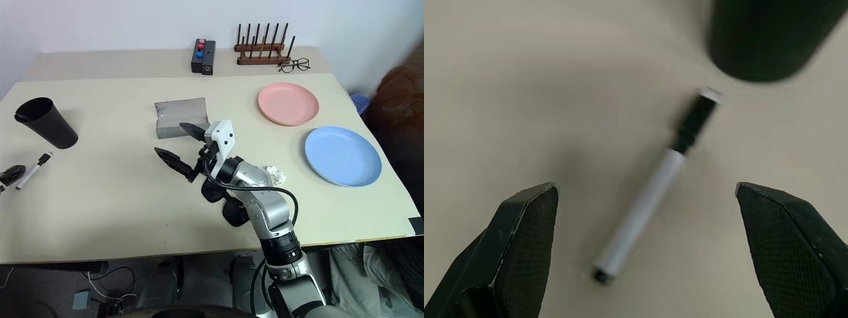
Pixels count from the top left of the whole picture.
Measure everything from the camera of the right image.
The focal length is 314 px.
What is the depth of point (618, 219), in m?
0.150
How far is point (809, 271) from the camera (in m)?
0.065
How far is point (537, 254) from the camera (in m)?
0.079
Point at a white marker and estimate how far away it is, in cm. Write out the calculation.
Pixel: (647, 204)
Endpoints: (648, 181), (666, 192)
Apparent size = sqrt((666 - 648)**2 + (192 - 181)**2) = 21 px
Actual size ~ 1.0 cm
Distance = focal length * actual size / apparent size = 314 * 1.0 / 21 = 15.0 cm
